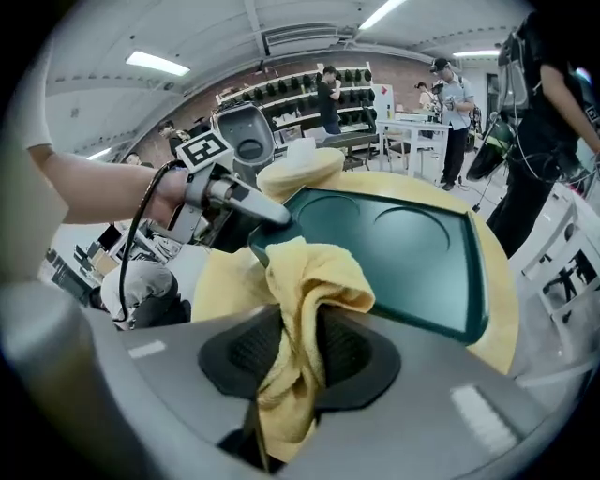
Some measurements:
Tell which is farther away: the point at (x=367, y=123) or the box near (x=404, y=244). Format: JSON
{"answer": "point at (x=367, y=123)"}
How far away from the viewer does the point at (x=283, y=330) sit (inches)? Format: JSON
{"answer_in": 3.8}
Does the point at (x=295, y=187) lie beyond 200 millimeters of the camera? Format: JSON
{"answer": true}
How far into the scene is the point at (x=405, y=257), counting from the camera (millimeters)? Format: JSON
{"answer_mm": 119}
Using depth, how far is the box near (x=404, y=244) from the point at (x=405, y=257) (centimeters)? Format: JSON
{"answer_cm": 1.6}
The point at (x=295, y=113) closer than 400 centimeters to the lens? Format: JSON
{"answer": true}
